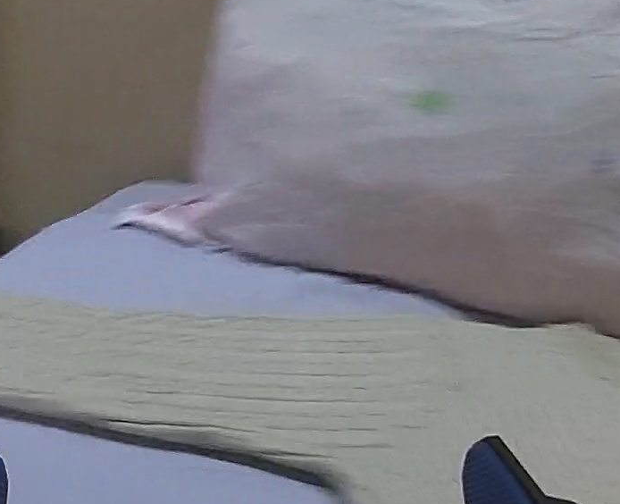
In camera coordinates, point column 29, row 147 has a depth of 62.8 centimeters.
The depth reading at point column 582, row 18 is 31.7 centimeters.
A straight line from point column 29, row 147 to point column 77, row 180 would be 8.2 centimeters long.
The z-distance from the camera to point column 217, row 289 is 36.0 centimeters.
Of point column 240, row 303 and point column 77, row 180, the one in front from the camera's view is point column 240, row 303.
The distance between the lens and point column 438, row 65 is 33.2 centimeters.
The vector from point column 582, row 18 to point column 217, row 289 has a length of 31.2 centimeters.
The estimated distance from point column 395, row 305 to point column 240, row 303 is 10.2 centimeters.
